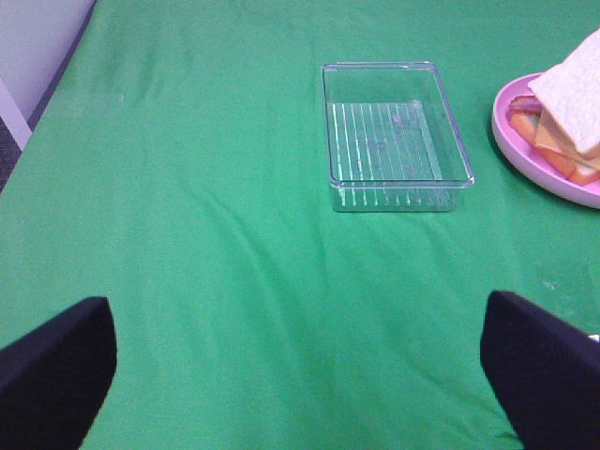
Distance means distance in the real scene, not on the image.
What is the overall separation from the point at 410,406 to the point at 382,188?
0.199m

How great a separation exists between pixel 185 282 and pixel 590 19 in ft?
2.355

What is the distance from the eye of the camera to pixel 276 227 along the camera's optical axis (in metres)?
0.449

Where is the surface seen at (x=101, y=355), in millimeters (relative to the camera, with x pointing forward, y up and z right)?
(113, -37, -47)

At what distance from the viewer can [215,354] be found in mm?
367

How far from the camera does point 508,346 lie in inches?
4.28

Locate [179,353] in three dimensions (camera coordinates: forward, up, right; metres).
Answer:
(0.367, -0.118, -0.094)

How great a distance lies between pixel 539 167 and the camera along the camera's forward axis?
464 millimetres

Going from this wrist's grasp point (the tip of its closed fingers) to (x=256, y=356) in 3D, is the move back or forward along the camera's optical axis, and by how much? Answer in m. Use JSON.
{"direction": "forward", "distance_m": 0.245}

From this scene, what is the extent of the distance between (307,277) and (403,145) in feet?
0.671

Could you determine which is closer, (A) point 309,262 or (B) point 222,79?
(A) point 309,262

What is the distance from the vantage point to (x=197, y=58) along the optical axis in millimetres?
632

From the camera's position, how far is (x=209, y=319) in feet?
1.266

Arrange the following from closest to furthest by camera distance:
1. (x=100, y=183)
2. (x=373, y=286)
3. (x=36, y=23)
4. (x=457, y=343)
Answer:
1. (x=457, y=343)
2. (x=373, y=286)
3. (x=100, y=183)
4. (x=36, y=23)

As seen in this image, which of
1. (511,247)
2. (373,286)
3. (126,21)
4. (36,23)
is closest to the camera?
(373,286)

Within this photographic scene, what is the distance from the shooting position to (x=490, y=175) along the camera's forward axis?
1.631 feet

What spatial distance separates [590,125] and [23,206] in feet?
1.847

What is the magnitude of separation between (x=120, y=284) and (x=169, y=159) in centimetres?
15.6

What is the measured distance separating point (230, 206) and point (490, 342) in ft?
1.206

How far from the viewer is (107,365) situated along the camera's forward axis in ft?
0.379

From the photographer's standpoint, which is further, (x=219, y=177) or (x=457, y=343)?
(x=219, y=177)

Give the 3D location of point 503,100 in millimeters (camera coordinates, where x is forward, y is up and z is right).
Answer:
(542, 120, 239)

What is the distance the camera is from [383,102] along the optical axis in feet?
1.884

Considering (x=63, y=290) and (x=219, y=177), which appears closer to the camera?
(x=63, y=290)

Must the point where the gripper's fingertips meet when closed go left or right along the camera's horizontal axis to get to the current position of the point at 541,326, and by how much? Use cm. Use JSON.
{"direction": "right", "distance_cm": 5.1}

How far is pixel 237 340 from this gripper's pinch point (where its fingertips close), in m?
0.270

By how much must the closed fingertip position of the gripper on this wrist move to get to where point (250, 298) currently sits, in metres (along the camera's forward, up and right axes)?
(0.278, -0.050, -0.041)
